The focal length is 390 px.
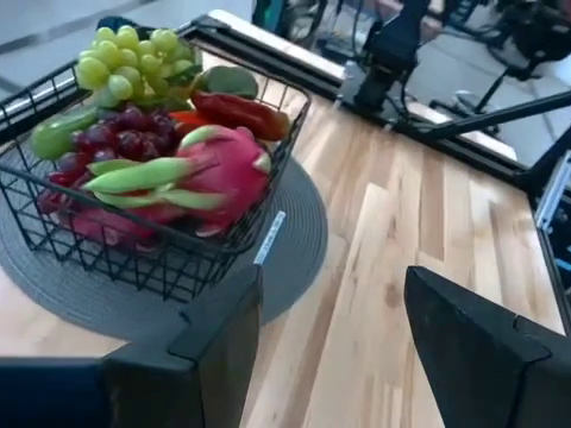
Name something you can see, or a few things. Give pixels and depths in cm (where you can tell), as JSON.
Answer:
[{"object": "pink dragon fruit", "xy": [226, 167], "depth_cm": 32.0}, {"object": "white tag", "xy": [268, 238]}]

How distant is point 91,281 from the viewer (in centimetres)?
35.6

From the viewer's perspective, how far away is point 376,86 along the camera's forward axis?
2.323 ft

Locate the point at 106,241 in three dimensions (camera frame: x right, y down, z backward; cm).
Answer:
(-15.7, 2.5, -34.6)

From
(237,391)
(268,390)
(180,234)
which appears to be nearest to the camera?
(237,391)

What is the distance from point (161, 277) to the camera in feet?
1.241

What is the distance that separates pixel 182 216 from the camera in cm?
35.4

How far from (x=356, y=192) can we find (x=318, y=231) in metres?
0.117

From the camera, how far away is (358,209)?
0.539 meters

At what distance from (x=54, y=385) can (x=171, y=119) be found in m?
0.349

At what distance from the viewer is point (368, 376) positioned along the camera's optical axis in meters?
0.367

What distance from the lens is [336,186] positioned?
56.2 centimetres

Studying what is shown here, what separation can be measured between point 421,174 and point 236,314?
0.638m

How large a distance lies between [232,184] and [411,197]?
14.42 inches

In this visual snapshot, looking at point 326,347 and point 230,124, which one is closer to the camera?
point 326,347

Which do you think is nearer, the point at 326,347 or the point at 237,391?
the point at 237,391

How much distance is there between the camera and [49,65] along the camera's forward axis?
2121 mm

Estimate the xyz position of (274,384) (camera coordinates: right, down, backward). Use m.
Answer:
(-0.010, 0.150, -0.337)
